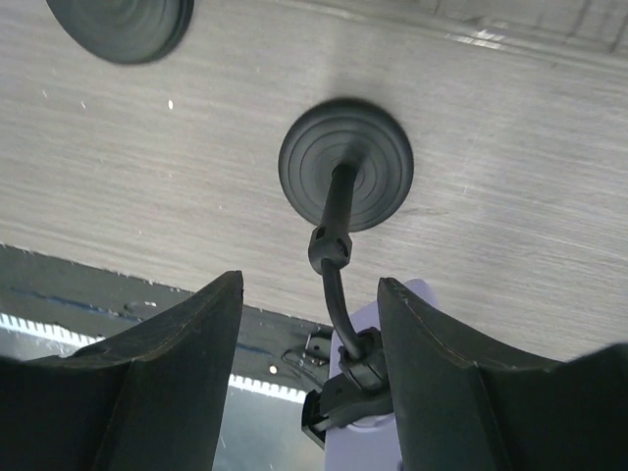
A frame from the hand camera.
### How far from the phone located at (362, 450) is the surface at (1, 339)? (in centimetres) Tell me briefly.
Somewhere around 51.7 cm.

### From this vantage point, how far off is the surface at (362, 253)? (in centimetres) Tell me briefly.
Roughly 36.3 cm.

### Of the phone located at (362, 450) and the surface at (206, 257), which sits deeper in the scene? Answer in a sentence.
The surface at (206, 257) is further.

### From this vantage point, how far off is the surface at (1, 339)? (in centimetres) Tell me briefly.
Close to 48.1 cm.

### What's the camera depth reading for the surface at (529, 66)? (in centimetres) Tell me briefly.
About 27.5 cm.

### Tell me how far into the scene the surface at (78, 260) sits, measured from the camera. (in centimetres) Tell me briefly.
Roughly 41.0 cm from the viewpoint.

